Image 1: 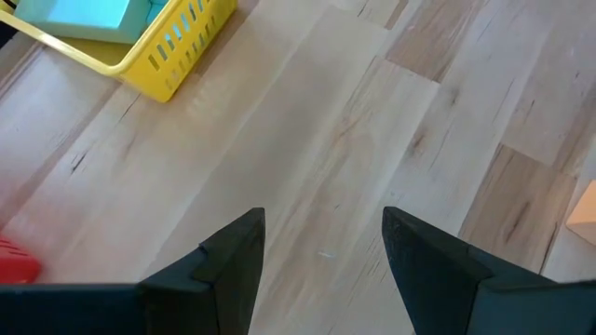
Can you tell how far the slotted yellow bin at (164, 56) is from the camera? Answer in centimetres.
15.9cm.
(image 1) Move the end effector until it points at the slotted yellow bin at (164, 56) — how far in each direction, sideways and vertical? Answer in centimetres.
Left by 8.3cm, then up by 5.8cm.
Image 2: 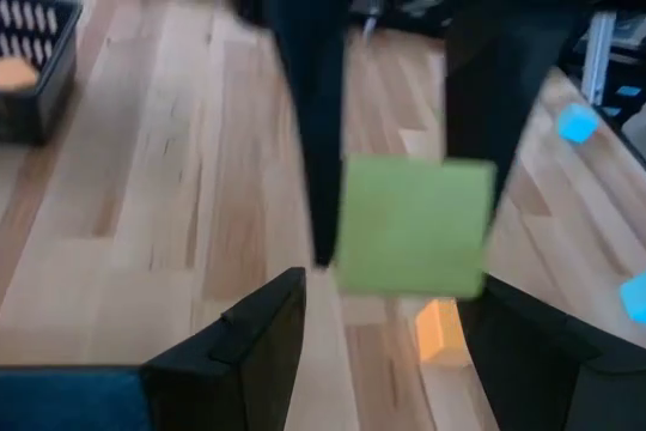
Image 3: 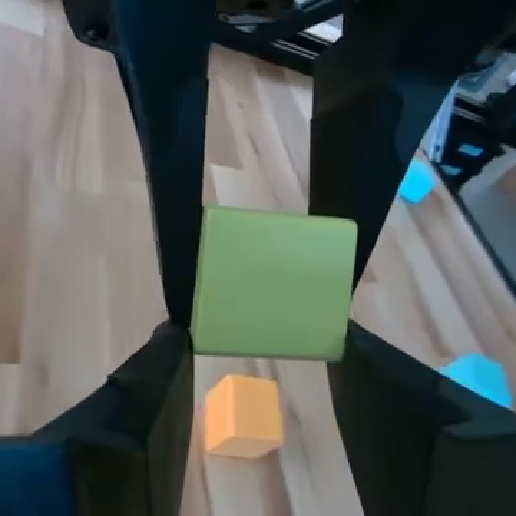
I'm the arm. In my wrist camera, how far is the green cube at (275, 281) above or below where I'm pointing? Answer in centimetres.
Up by 2.0cm.
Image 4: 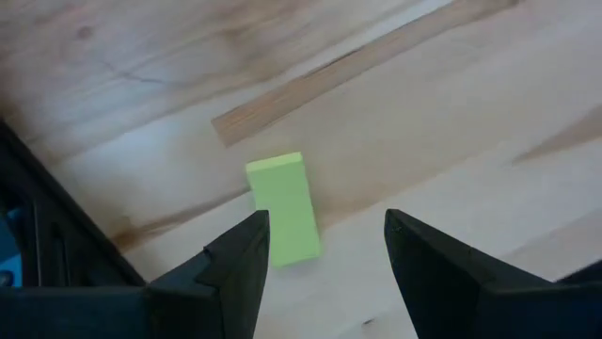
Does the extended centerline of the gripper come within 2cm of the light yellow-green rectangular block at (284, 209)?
No.
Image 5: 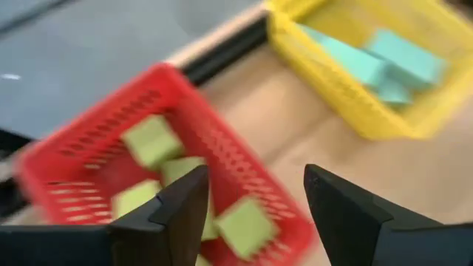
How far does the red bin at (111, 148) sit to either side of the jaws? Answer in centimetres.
Left by 11.0cm.
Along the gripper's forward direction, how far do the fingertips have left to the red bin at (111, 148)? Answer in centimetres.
7.6cm.
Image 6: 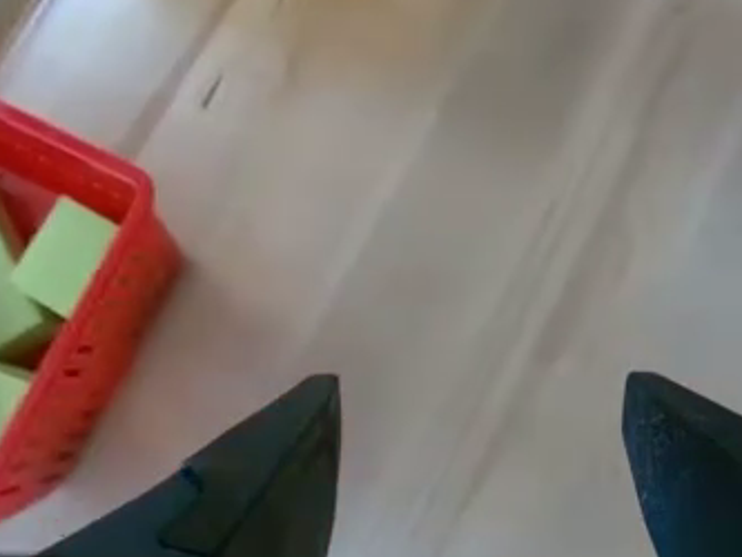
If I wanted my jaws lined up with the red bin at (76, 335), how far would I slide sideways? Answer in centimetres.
Left by 10.1cm.
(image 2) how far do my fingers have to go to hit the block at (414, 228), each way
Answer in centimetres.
Right by 0.3cm, then up by 2.5cm, then back by 2.0cm.
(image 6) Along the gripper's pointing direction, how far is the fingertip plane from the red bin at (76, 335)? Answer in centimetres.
7.4cm.
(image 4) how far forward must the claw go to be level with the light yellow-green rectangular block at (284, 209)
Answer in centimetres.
5.8cm.
